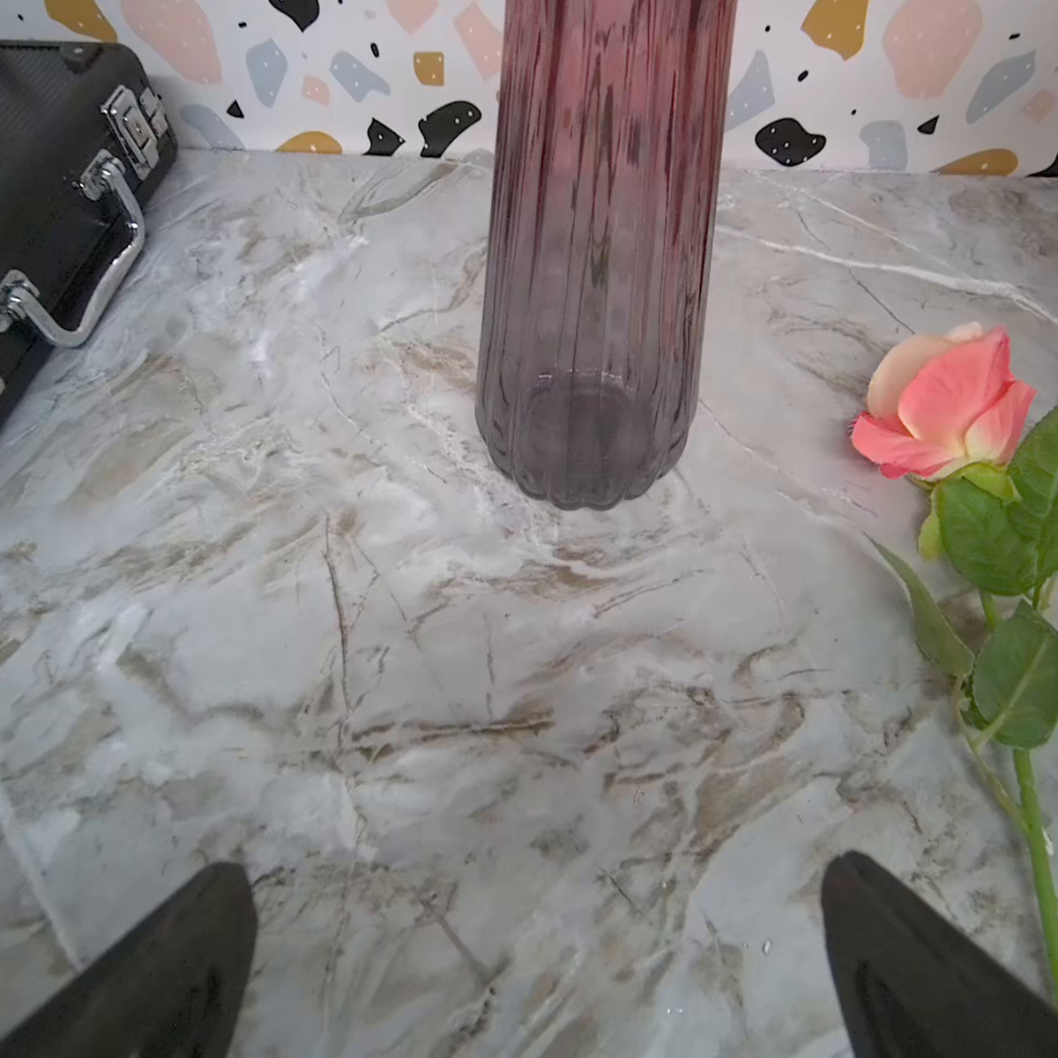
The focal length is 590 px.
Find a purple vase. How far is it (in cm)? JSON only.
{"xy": [612, 90], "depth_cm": 16.0}
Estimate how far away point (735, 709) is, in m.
0.237
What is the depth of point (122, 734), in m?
0.234
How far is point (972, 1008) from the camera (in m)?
0.063
